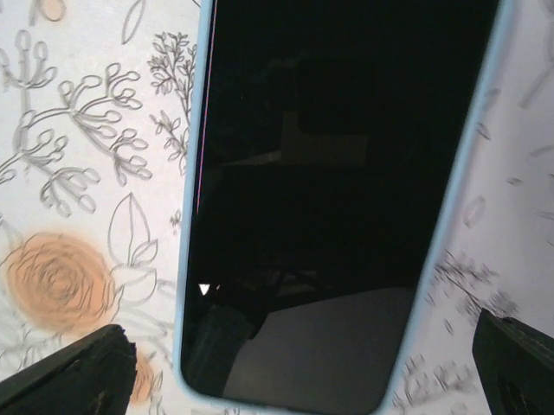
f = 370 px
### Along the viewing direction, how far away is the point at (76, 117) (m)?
Looks like 0.118 meters.

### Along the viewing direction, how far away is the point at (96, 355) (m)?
Looks like 0.083 meters.

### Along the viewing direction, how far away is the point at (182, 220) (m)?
Looks like 0.124 meters.

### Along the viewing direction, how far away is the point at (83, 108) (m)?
Looks like 0.117 meters.

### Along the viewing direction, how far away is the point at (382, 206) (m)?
Looks like 0.114 meters.

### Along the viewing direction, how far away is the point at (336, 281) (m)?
Looks like 0.123 meters.

